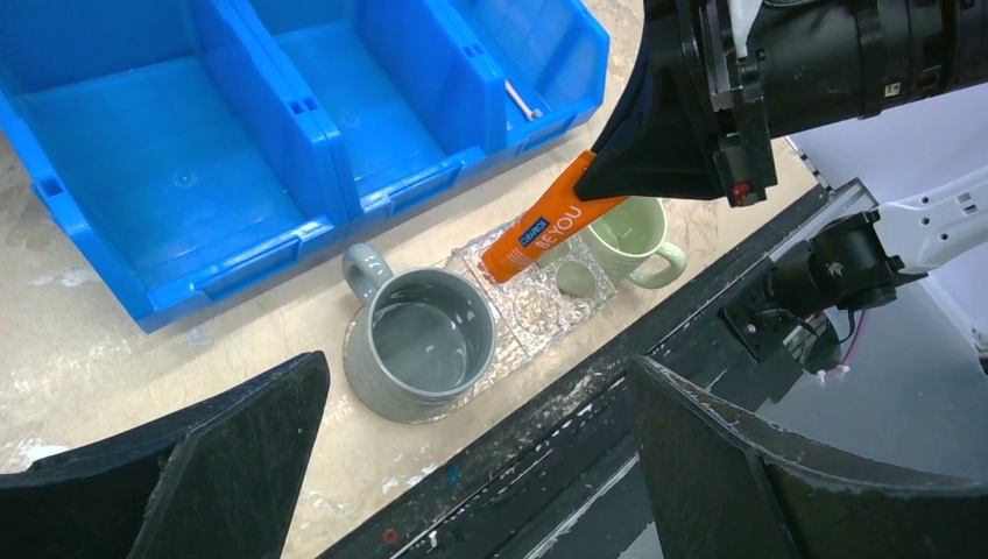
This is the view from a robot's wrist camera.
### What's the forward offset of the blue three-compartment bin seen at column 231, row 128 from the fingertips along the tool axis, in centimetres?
Approx. 30.4 cm.

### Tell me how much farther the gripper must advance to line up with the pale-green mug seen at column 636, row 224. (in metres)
Approximately 0.276 m.

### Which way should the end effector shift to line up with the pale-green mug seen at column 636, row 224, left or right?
Right!

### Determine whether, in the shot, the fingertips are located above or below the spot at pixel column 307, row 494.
In the shot, the fingertips are above the spot at pixel column 307, row 494.

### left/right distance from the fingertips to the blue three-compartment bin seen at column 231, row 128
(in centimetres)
Best guess: 22.5 cm to the left.

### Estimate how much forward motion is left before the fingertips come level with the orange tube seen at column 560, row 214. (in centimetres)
Looks like 15.2 cm.

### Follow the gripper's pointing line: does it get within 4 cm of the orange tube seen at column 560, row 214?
no

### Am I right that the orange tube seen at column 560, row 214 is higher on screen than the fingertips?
Yes.

